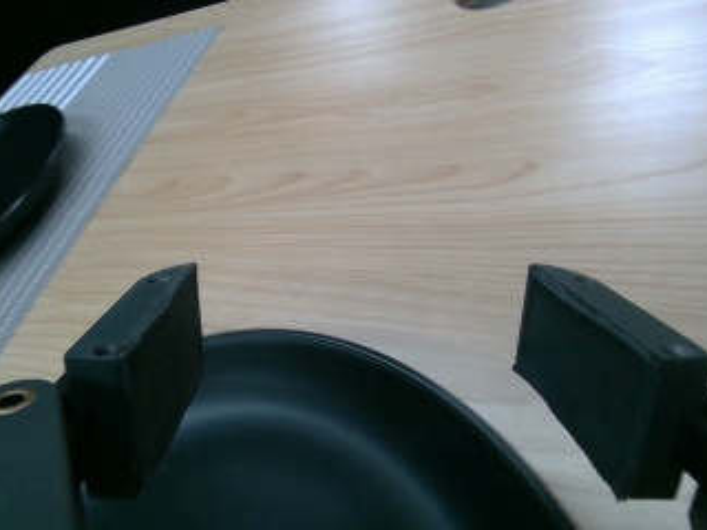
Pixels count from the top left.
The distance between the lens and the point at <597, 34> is 0.255 meters.
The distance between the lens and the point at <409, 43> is 0.307 meters.
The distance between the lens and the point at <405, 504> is 0.140 meters.
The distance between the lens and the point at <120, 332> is 0.070 meters.
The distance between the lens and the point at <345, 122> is 0.280 meters.
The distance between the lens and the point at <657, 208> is 0.185 meters.
